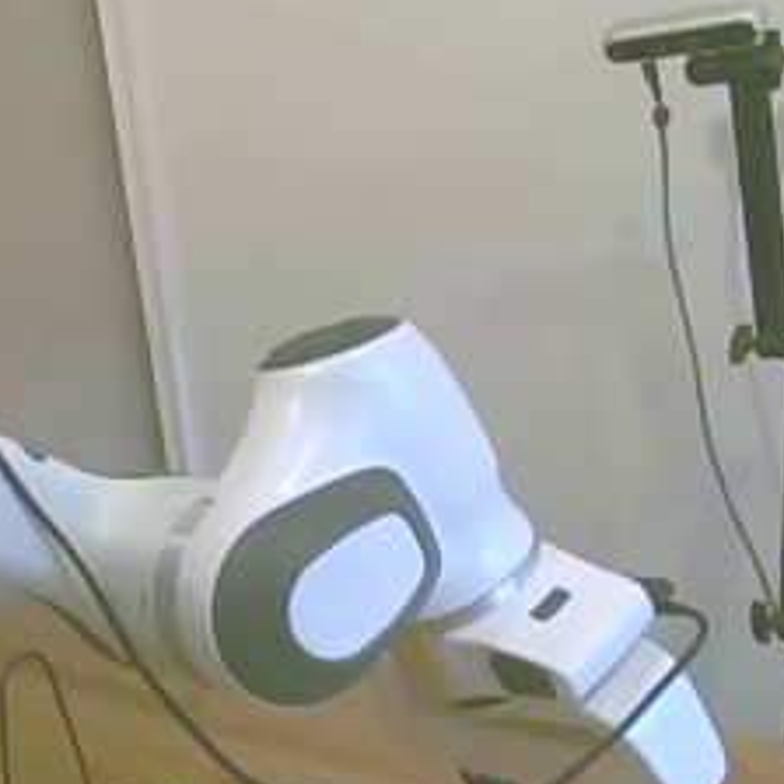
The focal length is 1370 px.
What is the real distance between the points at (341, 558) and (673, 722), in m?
0.17
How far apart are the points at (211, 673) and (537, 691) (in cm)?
14.3
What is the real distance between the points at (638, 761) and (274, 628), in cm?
17.6
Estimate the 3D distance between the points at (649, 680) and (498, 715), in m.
0.10
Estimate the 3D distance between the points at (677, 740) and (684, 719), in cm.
1.0
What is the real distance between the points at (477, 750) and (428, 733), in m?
0.04
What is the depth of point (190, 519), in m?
0.58
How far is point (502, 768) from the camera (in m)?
0.69
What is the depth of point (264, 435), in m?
0.58
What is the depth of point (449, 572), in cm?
60.4
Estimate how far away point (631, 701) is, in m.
0.58
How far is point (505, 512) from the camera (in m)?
0.62
